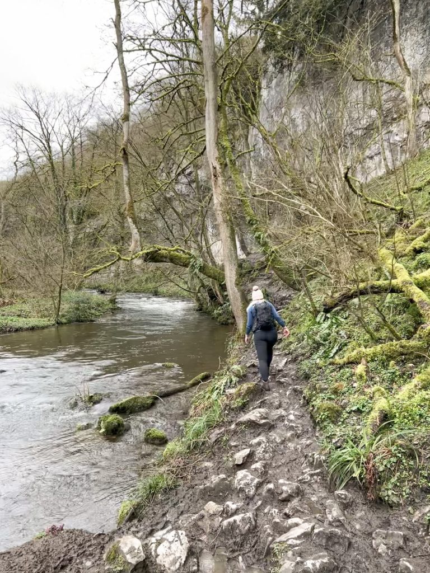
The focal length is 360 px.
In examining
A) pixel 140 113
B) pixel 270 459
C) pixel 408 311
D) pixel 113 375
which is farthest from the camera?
pixel 140 113

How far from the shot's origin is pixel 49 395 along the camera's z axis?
28.2 feet

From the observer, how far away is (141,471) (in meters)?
5.13

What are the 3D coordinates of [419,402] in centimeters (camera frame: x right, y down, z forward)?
(211, 120, 372)

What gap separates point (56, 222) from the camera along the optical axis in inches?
843

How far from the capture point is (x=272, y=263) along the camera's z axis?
11.5m

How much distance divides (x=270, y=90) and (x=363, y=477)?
80.8 ft

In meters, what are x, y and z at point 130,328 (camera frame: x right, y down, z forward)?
(-3.85, 1.92, 16.34)

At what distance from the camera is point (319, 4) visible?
15844mm

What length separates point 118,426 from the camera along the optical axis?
21.1 ft

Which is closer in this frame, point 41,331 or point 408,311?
point 408,311

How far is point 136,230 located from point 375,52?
46.7 ft

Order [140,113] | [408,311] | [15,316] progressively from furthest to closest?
[15,316]
[140,113]
[408,311]

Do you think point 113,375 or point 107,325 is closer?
point 113,375

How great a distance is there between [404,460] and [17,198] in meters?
29.8

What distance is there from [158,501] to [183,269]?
50.2 feet

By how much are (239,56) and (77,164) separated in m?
20.9

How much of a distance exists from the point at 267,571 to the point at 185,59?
35.5 feet

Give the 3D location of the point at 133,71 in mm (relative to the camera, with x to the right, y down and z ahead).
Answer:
(-2292, -6057, 10133)

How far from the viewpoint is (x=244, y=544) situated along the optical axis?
3.13 metres

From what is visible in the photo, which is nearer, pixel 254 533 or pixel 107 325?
pixel 254 533

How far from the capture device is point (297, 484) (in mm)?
3564

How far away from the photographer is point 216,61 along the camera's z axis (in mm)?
9211
